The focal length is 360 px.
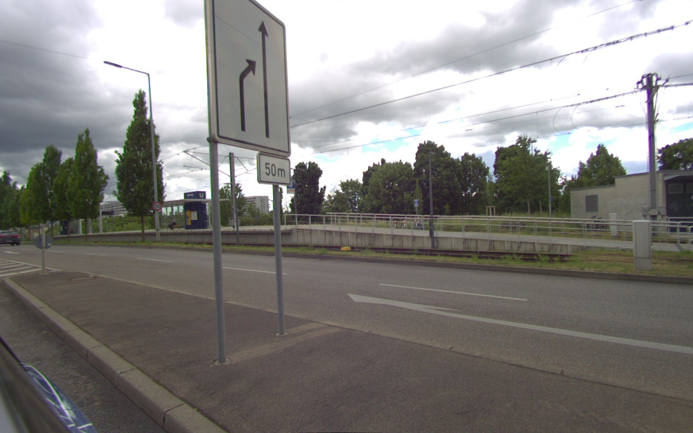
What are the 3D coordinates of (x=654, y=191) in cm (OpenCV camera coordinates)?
(1649, -121, 1895)

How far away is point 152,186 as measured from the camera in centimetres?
2565

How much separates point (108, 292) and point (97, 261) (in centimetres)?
971

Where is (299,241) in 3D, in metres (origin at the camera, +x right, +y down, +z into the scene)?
(-2.77, 1.71, 23.75)

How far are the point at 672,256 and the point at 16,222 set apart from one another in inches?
2625

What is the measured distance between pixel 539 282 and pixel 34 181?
53235 millimetres

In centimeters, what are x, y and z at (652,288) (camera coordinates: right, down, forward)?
(609, 140, 705)

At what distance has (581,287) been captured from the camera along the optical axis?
7.30m

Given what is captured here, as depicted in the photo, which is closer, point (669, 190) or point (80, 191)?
point (669, 190)

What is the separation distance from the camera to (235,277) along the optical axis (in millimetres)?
9787

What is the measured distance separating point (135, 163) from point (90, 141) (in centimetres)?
1229

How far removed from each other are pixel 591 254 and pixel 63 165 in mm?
48660

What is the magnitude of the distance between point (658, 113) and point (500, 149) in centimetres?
2762

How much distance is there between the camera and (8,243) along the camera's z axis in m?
35.1

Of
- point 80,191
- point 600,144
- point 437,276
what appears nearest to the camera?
point 437,276

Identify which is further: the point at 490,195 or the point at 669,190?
the point at 490,195

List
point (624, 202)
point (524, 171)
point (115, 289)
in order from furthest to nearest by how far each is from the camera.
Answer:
1. point (524, 171)
2. point (624, 202)
3. point (115, 289)

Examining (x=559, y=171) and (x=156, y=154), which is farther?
(x=559, y=171)

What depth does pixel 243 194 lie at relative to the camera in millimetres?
54791

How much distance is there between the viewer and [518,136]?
30.8 meters

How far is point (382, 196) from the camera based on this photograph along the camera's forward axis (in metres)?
43.6

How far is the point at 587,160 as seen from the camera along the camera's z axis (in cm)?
4215

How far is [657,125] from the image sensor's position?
1885 centimetres
